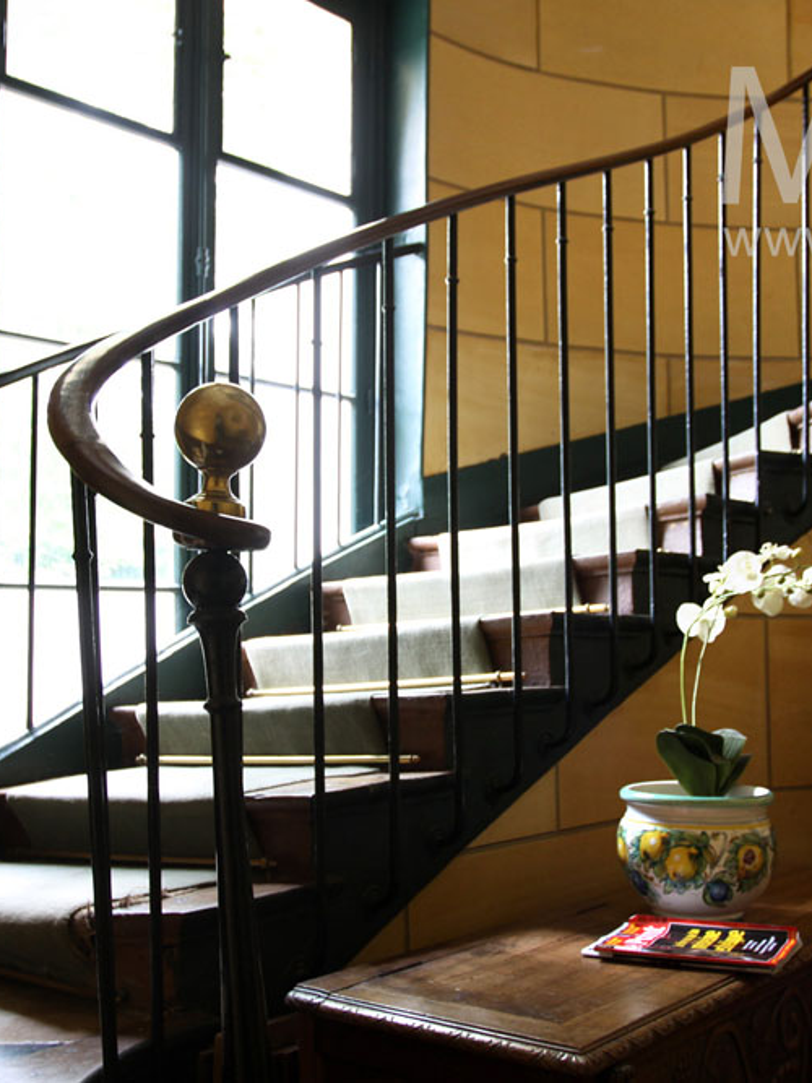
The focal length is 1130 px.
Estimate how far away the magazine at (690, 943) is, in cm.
171.0
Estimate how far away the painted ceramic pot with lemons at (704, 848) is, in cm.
184.1
